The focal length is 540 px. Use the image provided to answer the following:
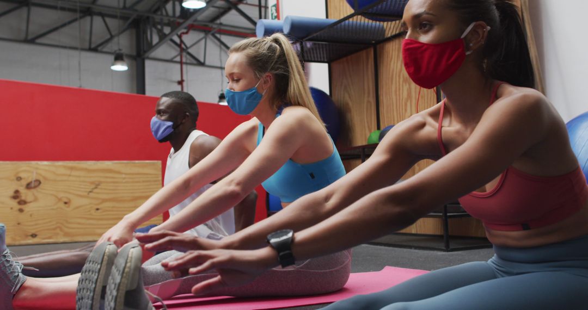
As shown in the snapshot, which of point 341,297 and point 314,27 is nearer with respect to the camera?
point 341,297

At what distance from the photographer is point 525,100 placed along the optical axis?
0.95m

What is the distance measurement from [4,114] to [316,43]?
100 inches

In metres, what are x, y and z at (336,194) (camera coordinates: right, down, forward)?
(0.09, 0.08, 1.13)

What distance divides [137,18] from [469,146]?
15.2 metres

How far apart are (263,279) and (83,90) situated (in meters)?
3.33

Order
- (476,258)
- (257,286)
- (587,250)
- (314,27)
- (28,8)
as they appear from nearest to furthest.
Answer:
(587,250) < (257,286) < (476,258) < (314,27) < (28,8)

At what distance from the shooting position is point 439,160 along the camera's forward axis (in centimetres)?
91

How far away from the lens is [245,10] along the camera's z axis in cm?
1448

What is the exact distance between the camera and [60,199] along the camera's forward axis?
3893 millimetres

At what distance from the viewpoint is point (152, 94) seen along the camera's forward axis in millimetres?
14664

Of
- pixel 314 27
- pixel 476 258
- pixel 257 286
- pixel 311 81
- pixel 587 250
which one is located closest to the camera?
pixel 587 250

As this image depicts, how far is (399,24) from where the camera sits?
4.43 meters

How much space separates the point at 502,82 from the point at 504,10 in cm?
17

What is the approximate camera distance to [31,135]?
433cm

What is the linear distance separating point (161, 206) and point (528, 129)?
4.29ft

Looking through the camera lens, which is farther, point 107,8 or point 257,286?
point 107,8

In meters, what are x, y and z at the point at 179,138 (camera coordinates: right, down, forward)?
(-0.60, -0.08, 2.88)

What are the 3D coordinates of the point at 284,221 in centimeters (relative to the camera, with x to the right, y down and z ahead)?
(-2, 13, 103)

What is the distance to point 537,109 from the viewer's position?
950mm

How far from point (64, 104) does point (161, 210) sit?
306 centimetres

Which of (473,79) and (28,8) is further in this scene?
(28,8)

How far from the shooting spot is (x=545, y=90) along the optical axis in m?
3.22
